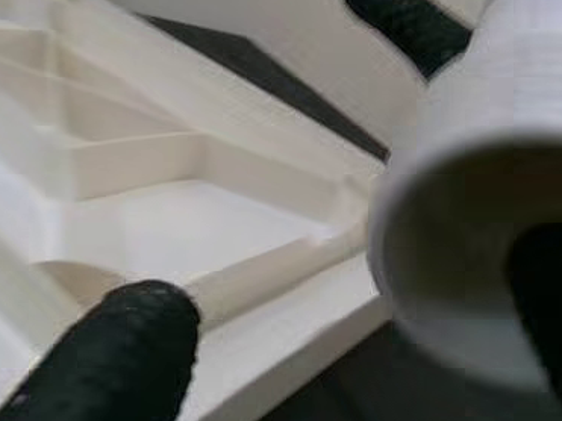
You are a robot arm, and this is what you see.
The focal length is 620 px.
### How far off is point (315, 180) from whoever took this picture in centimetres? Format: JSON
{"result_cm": 39.4}

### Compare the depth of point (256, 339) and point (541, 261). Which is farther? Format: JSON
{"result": "point (256, 339)"}

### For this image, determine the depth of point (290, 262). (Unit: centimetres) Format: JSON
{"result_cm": 28.1}

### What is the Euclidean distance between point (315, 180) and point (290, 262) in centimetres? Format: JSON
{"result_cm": 12.2}

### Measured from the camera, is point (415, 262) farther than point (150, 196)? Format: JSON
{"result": false}

